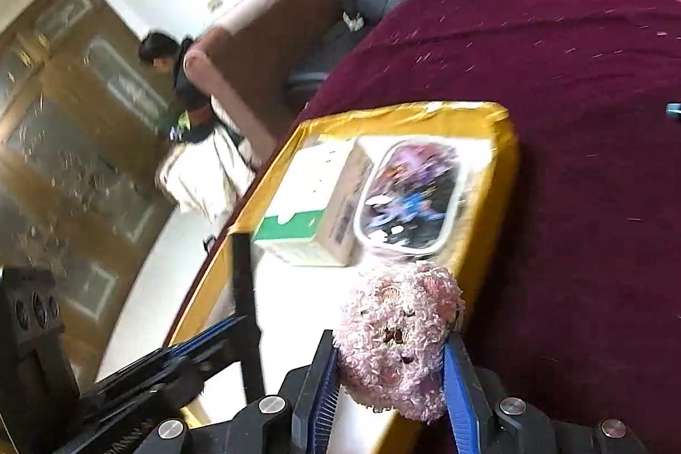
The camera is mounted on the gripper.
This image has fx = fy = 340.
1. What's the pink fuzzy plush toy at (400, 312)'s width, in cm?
3.5
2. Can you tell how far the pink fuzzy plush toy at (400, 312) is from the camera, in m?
0.113
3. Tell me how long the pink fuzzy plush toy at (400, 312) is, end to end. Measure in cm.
5.4
